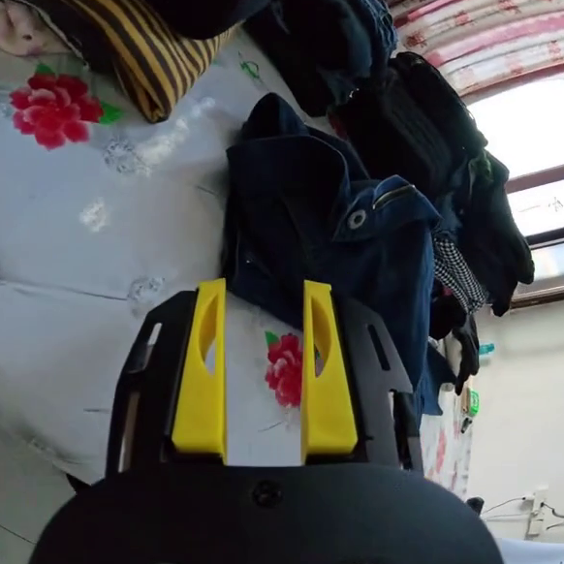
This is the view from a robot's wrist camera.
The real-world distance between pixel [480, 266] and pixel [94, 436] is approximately 1.020m.
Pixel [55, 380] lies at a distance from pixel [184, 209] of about 0.226m.
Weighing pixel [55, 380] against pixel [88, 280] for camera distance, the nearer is pixel [55, 380].
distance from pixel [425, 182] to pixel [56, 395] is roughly 1.007m
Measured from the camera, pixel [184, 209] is 0.302m away.
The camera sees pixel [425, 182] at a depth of 0.795m.
